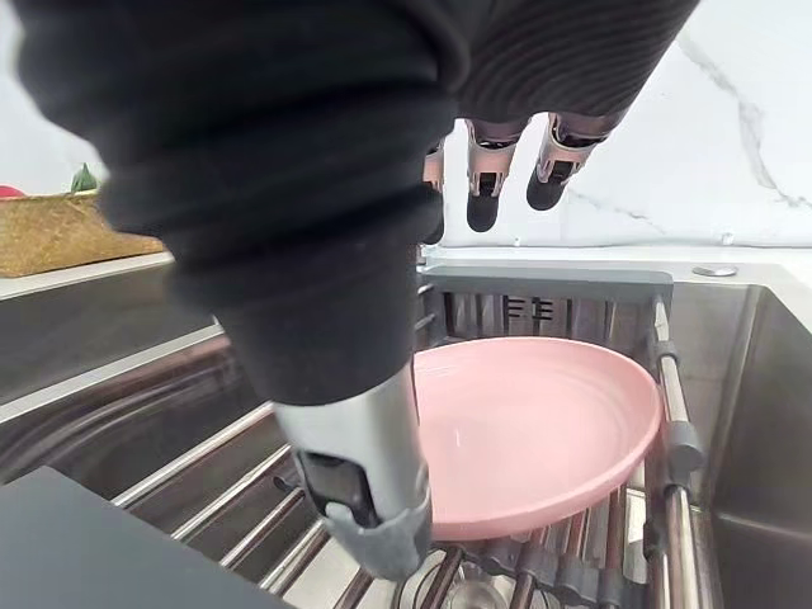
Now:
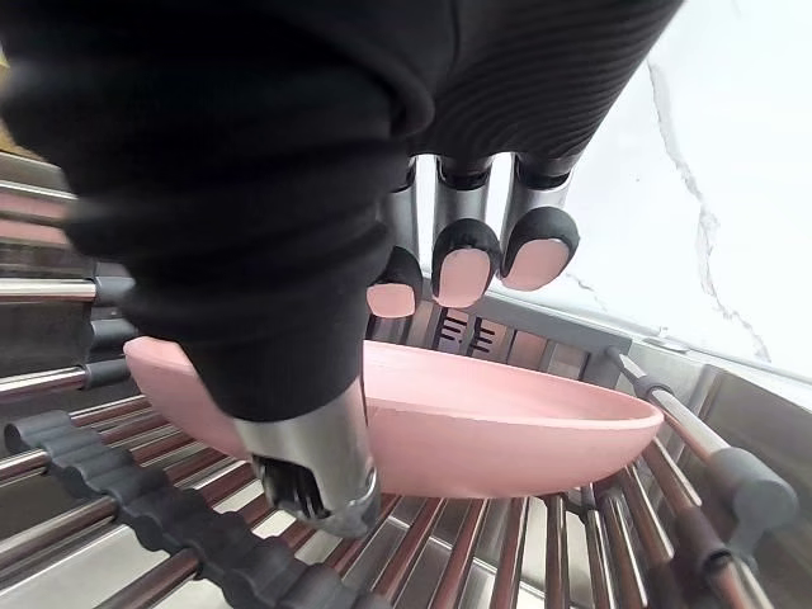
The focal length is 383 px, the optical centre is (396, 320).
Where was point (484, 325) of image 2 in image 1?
[542, 299]
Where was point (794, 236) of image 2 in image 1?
out of view
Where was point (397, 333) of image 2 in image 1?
[472, 321]
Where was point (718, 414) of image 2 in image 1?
[759, 333]
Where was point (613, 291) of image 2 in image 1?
[666, 212]
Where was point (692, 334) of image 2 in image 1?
[759, 232]
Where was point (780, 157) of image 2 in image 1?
[811, 25]
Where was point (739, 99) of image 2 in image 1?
out of view
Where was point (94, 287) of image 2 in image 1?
hidden
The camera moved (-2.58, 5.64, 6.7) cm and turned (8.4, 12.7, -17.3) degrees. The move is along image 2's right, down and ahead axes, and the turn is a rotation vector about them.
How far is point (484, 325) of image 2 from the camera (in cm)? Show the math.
Match in image 1: (542, 299)
Lens distortion: small
Corrected for the turn = (542, 299) rotated by (-8.4, -12.7, 17.3) degrees = (444, 384)
Disparity in y = 384 - 325 = 59 px
Pixels from centre = 384 - 320 = 64 px
Depth = (focal length × move down - pixels from centre × move ahead) / disparity = (383 × 5.64 - 64 × 6.7) / 59 = (2160.12 - 428.8) / 59 = 1731.32 / 59 = 29.3 cm
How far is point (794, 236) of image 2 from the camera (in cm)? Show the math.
Match in image 1: out of view, so can't triangulate
Depth ≈ 35.8 cm
